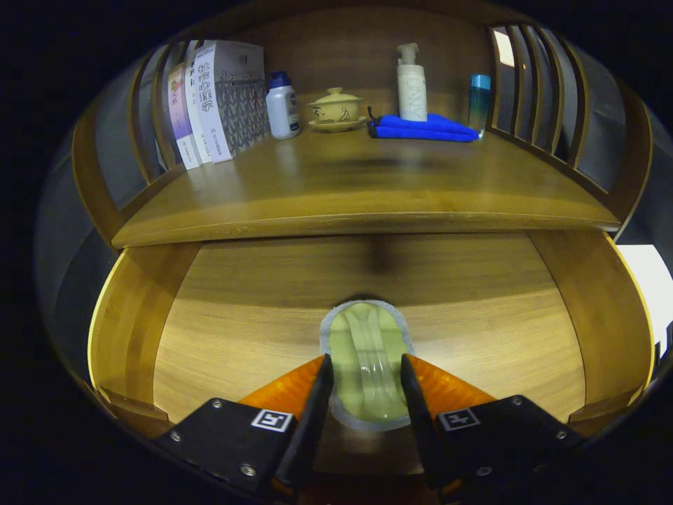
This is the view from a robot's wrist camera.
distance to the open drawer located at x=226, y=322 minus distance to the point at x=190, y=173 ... -52 mm
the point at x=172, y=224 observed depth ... 151 mm
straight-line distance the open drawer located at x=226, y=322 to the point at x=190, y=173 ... 235 mm
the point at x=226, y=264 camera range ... 269 mm
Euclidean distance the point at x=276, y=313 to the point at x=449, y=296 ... 169 mm
